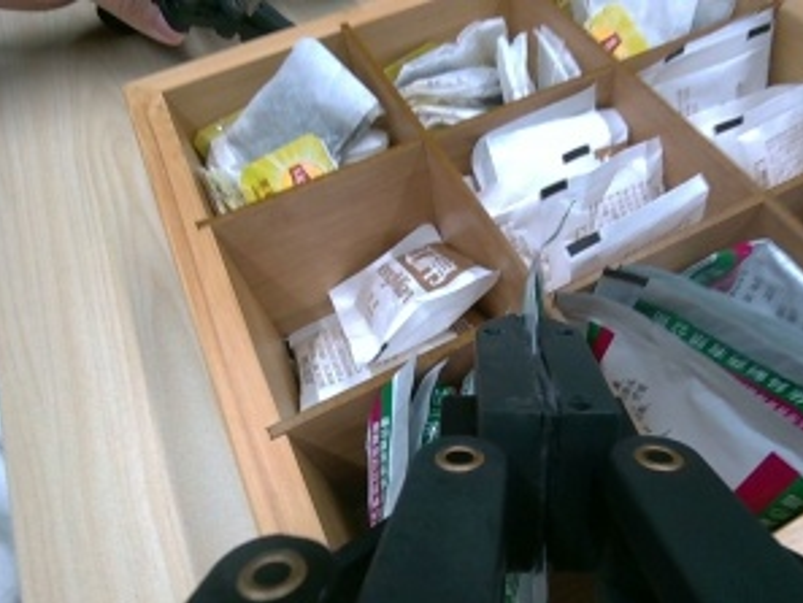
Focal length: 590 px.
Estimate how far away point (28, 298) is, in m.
0.25
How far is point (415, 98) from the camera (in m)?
0.22
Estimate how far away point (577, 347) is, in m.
0.09
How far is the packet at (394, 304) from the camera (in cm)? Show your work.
Physical span ≈ 4.2 cm
Edge pixels: (348, 337), (461, 257)
Apparent span = √((461 - 348)² + (337 - 257)²) = 138 px
Depth = focal length · physical span / apparent span = 590 · 4.2 / 138 = 18.0 cm
